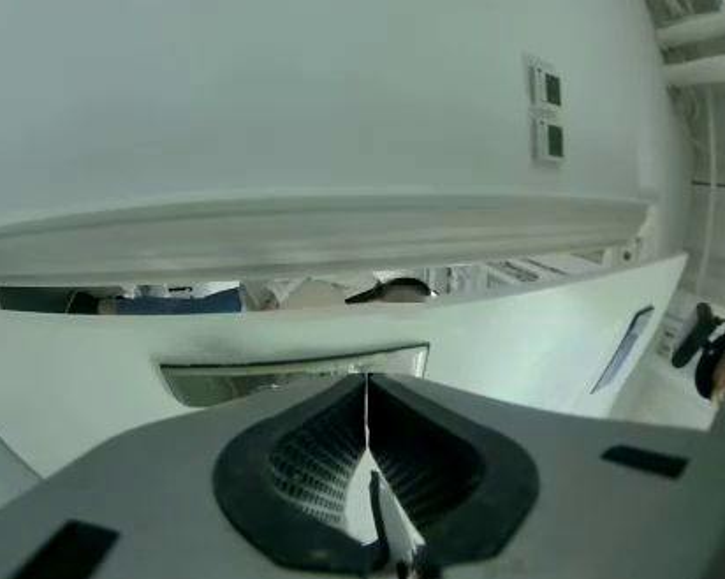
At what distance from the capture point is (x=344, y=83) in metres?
0.339

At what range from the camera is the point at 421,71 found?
0.353m

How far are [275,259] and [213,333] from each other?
0.513 feet

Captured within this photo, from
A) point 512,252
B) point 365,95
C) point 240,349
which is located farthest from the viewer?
point 512,252

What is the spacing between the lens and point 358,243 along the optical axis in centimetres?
41.7

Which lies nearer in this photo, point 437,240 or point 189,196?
point 189,196

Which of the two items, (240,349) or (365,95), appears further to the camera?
(365,95)

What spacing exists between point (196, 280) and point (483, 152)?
1.755ft

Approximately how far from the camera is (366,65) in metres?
0.335

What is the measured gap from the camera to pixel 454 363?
38.9 centimetres

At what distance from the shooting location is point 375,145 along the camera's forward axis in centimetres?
38.5

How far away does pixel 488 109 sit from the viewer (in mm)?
399

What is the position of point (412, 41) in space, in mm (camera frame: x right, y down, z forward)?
(89, -419, 330)

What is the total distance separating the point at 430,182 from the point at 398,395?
0.411m

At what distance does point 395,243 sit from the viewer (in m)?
0.429

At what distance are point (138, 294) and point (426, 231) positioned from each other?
0.482 metres

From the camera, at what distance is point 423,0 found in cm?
30.1

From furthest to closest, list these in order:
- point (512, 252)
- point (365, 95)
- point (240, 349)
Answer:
point (512, 252) > point (365, 95) > point (240, 349)

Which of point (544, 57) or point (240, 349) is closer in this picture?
point (240, 349)

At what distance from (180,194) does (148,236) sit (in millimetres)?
85

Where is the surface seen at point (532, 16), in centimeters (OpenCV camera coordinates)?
(38.6, -58.1, 33.5)

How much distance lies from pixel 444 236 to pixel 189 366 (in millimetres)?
426

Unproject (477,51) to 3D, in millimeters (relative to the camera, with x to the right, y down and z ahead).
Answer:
(223, -437, 354)
